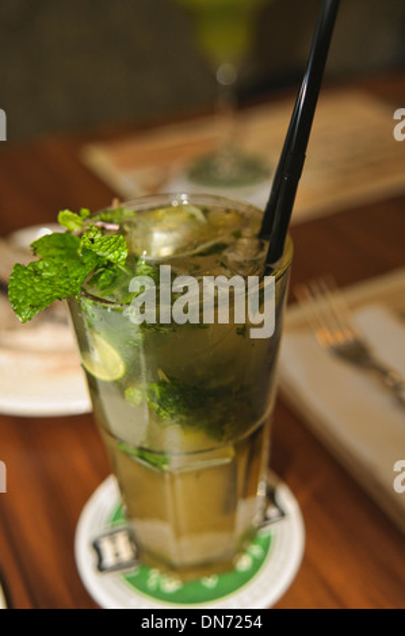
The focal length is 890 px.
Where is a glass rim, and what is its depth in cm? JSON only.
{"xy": [201, 200], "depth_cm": 38.8}
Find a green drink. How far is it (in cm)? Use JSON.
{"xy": [174, 363], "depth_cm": 33.1}
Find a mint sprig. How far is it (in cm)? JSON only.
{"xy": [62, 265], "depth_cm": 32.7}
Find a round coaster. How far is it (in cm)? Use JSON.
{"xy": [172, 593], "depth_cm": 37.8}
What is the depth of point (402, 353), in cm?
45.9
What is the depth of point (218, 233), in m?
0.372
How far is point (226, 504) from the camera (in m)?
0.384
